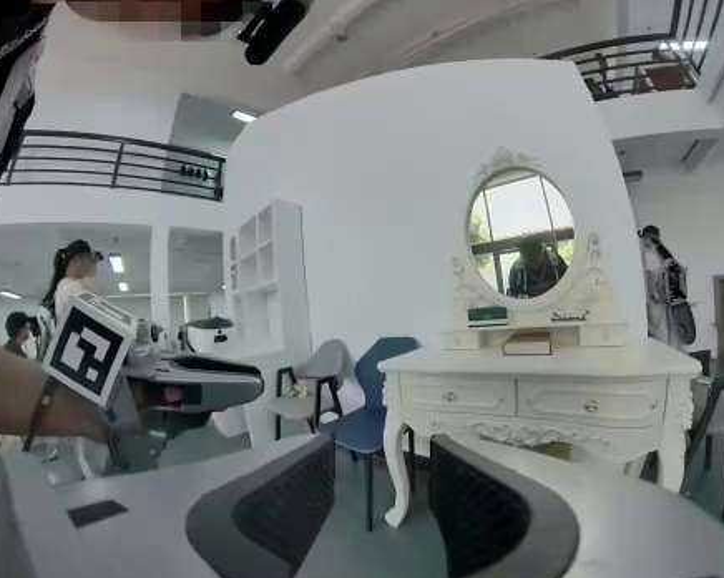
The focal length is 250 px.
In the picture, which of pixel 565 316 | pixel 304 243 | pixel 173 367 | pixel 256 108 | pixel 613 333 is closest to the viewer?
pixel 173 367

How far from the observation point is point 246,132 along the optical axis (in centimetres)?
295.6

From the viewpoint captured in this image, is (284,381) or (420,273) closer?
(420,273)

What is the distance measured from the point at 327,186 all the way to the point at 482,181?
1099 millimetres

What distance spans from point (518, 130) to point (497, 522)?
4.277 feet

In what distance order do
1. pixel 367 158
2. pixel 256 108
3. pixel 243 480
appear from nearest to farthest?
1. pixel 243 480
2. pixel 367 158
3. pixel 256 108

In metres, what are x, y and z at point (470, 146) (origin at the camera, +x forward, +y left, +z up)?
(1.043, -0.497, 0.678)

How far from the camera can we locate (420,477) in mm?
1142

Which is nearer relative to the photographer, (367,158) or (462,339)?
(462,339)

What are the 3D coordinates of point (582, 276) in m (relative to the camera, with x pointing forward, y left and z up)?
(0.737, -0.811, 0.062)

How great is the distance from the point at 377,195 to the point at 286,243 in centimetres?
79.9

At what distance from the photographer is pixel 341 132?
165.9 cm

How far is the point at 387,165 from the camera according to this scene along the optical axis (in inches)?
54.16

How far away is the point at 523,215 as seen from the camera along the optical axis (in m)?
0.89

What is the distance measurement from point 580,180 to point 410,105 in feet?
3.25

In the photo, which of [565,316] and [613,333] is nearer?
[613,333]

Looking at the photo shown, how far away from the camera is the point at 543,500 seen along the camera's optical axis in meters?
0.05

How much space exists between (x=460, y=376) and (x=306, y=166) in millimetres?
1919

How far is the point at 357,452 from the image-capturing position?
888 millimetres

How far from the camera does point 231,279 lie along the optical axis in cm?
242.9

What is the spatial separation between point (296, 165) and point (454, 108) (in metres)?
1.40

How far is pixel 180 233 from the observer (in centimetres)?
318.8

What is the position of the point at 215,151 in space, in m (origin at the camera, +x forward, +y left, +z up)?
(4.121, 2.753, 2.574)
